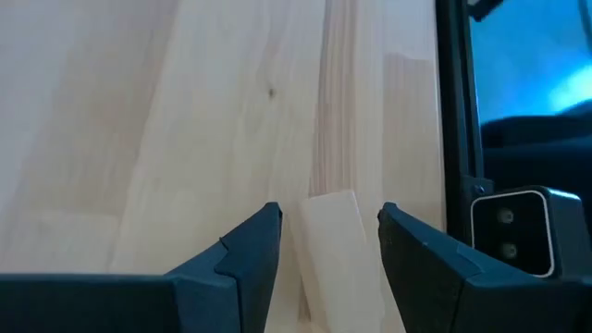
Q1. Is a right pan the correct fix for the black frame rail at (453, 111) being off-centre?
A1. yes

Q2. Suppose two copies of the black frame rail at (453, 111) slid sideways at the same speed in opposite directions. Which way, right or left, is the one that exits the photo last going?
A2. left

Q3. In a coordinate system for this image where y increases upward, would the plain light wood block at (332, 264) get a higher y value than the black frame rail at (453, 111)?
A3. no

